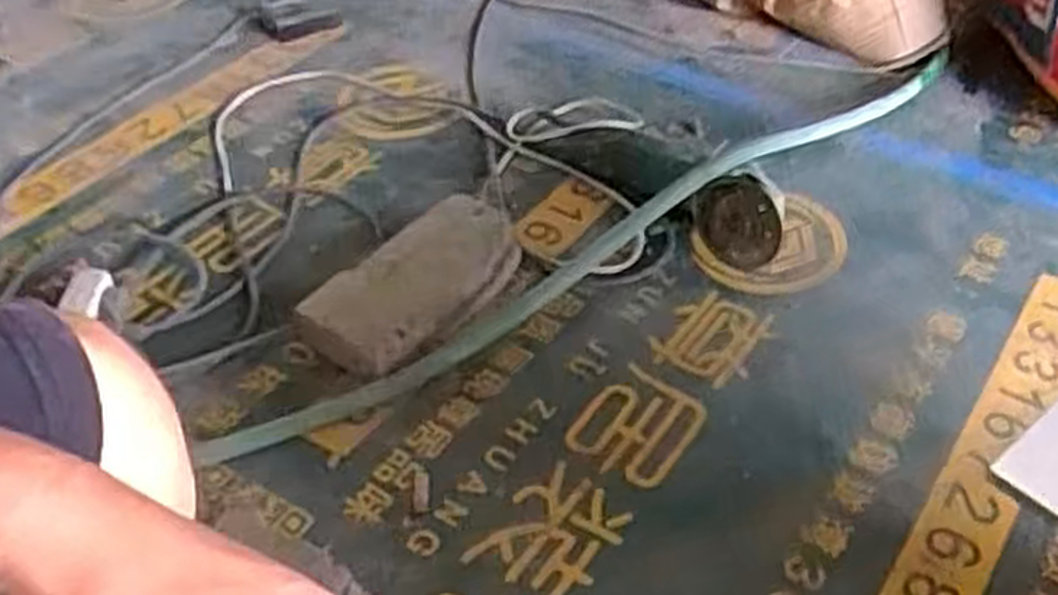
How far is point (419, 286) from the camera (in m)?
0.956
